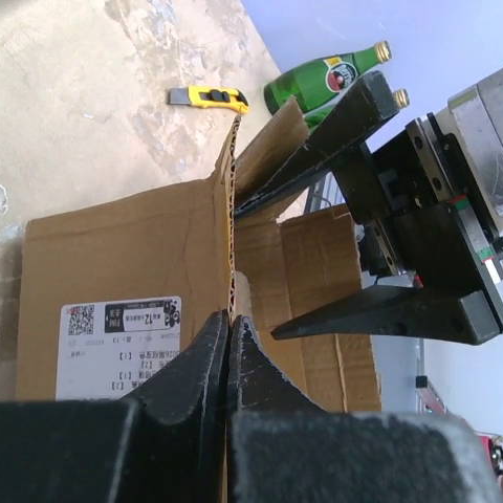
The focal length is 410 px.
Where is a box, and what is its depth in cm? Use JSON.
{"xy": [157, 254], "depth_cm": 20.4}
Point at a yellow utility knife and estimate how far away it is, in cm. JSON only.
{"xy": [195, 94], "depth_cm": 46.8}
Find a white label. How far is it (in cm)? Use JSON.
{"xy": [115, 343], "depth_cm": 19.9}
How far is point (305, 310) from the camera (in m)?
0.285
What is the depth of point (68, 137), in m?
0.325
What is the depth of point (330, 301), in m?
0.277
